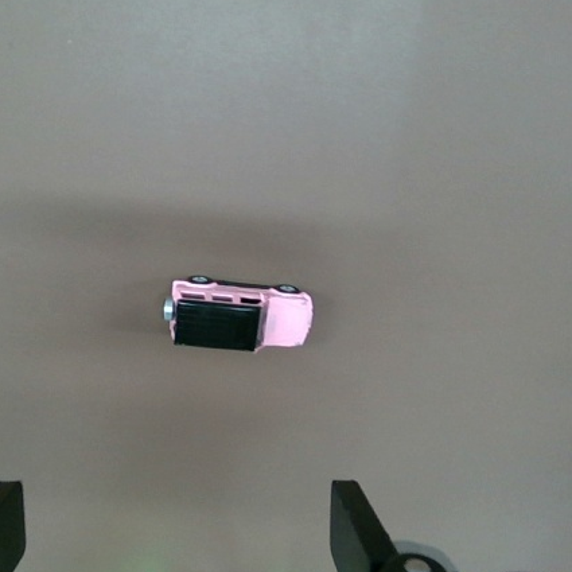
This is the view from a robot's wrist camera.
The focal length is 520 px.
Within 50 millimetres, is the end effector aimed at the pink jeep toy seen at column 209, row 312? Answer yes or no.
yes
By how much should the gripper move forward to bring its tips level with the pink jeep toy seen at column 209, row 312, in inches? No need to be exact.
The pink jeep toy seen at column 209, row 312 is 11 inches ahead.
